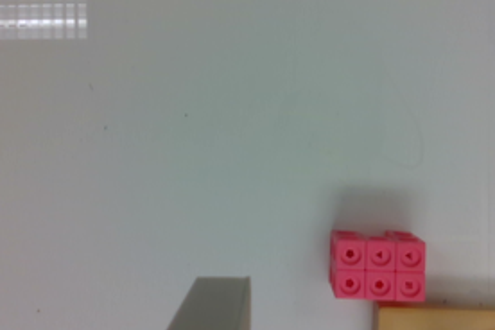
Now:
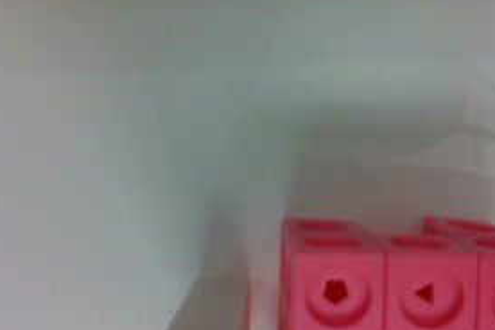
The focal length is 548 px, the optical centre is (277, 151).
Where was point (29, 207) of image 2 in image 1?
[239, 224]
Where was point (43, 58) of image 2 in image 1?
[245, 170]
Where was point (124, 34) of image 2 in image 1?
[274, 161]
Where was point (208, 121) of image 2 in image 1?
[304, 193]
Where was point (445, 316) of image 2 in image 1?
[385, 262]
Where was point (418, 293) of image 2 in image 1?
[377, 254]
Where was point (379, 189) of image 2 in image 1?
[368, 219]
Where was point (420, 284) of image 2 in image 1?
[377, 251]
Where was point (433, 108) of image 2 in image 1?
[388, 189]
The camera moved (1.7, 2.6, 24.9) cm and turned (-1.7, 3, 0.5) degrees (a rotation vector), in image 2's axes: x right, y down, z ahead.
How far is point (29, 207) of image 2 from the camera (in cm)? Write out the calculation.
Same point in image 1: (239, 224)
Lens distortion: small
Corrected for the turn = (239, 224) rotated by (1.7, -3, -0.5) degrees = (211, 208)
Parallax in x = 211 - 29 = 182 px
Pixels from centre = 211 - 277 = -66 px
Depth = (focal length * move right - pixels from centre * move ahead) / parallax = (548 * 1.7 - (-66) * 24.9) / 182 = (931.6 - (-1643.4)) / 182 = 2575 / 182 = 14.1 cm
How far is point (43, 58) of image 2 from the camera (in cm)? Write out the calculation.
Same point in image 1: (245, 170)
Lens distortion: small
Corrected for the turn = (245, 170) rotated by (1.7, -3, -0.5) degrees = (216, 154)
Parallax in x = 216 - 43 = 173 px
Pixels from centre = 216 - 277 = -61 px
Depth = (focal length * move right - pixels from centre * move ahead) / parallax = (548 * 1.7 - (-61) * 24.9) / 173 = (931.6 - (-1518.9)) / 173 = 2450.5 / 173 = 14.2 cm
